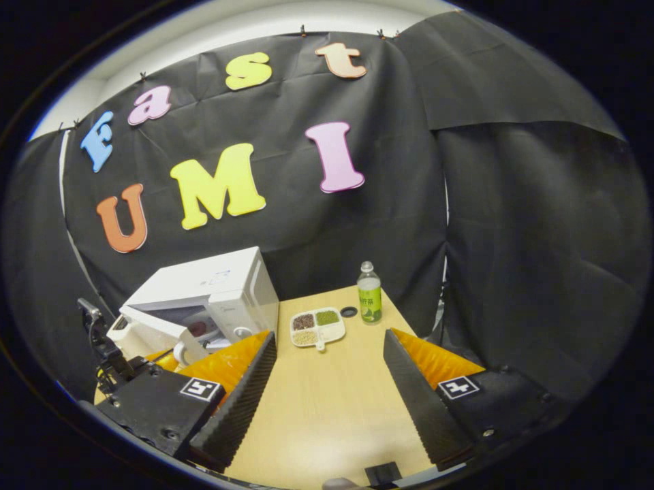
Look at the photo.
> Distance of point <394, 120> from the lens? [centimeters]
71
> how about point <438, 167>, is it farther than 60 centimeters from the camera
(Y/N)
Y.
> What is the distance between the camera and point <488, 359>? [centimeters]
67
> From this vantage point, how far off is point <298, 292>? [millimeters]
925
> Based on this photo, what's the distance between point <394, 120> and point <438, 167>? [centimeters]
29
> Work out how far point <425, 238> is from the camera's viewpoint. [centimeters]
90
